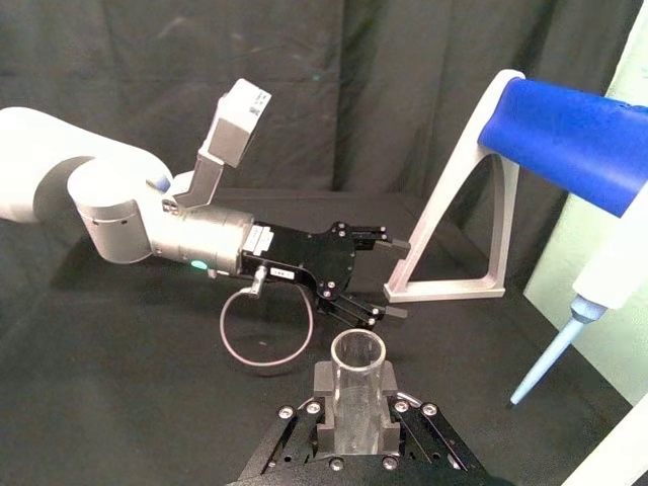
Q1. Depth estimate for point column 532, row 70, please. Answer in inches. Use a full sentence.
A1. The z-distance from the camera to point column 532, row 70 is 28.3 in.

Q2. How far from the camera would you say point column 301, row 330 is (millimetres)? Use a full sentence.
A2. Looking through the camera, point column 301, row 330 is about 437 mm away.

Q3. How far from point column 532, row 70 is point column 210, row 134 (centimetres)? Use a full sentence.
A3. The Euclidean distance from point column 210, row 134 to point column 532, row 70 measures 69.0 cm.

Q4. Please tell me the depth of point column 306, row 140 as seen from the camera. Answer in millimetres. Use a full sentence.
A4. Point column 306, row 140 sits 750 mm from the camera.

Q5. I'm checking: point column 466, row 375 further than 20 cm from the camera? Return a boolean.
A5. true

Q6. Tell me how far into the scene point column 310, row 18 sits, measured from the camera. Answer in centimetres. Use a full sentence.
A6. Looking through the camera, point column 310, row 18 is about 64.2 cm away.

